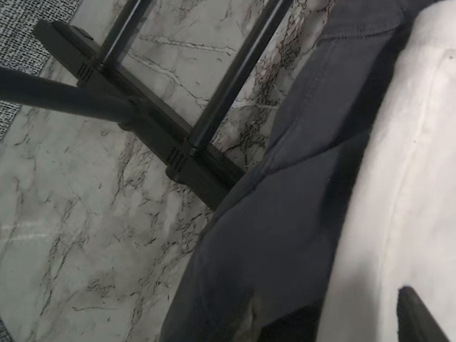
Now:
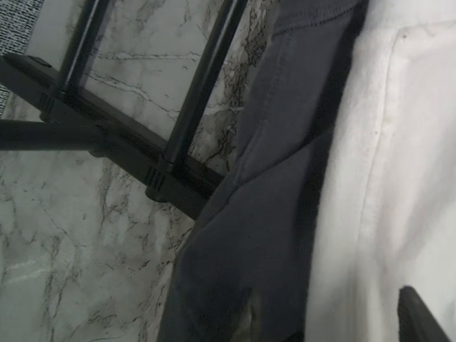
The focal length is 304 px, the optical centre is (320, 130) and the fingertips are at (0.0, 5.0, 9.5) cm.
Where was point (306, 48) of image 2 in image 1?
[348, 57]
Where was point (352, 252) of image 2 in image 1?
[378, 250]
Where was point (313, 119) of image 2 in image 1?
[344, 123]
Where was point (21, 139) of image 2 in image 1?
[50, 97]
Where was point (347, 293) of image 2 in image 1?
[366, 290]
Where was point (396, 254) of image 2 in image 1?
[418, 260]
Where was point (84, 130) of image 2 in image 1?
[116, 102]
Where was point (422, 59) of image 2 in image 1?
out of view
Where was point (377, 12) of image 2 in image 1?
[425, 31]
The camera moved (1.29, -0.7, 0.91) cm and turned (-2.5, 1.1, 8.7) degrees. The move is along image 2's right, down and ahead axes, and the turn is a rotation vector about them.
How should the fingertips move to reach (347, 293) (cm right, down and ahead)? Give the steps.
Same point in image 1: (366, 290)
Lens distortion: small
Without the rotation = (366, 290) rotated by (2.5, -1.1, -8.7) degrees = (381, 265)
Parallax in x = 381 - 347 = 34 px
Pixels from centre = 381 - 320 = 61 px
Depth = (focal length * move right - pixels from centre * move ahead) / parallax = (304 * 1.29 - 61 * 0.91) / 34 = (392.16 - 55.51) / 34 = 336.65 / 34 = 9.9 cm
Right of the camera: about 0.9 cm
Down from the camera: about 5.0 cm
Offset = (right, down, depth) - fingertips = (0.9, 5.0, 9.9) - (0.0, 5.0, 9.5) = (0.9, 0.0, 0.4) cm
Between the fingers? yes
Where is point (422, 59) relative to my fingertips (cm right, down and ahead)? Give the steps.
Same point in image 1: out of view, so can't triangulate
Depth by eye: about 11.2 cm
Right of the camera = (x - centre x) * depth / focal length = (422 - 320) * 11.2 / 304 = 3.8 cm
Down from the camera = (y - centre y) * depth / focal length = (59 - 130) * 11.2 / 304 = -2.6 cm
Offset = (right, down, depth) - fingertips = (3.8, -2.6, 11.2) - (0.0, 5.0, 9.5) = (3.8, -7.6, 1.7) cm
Between the fingers? no
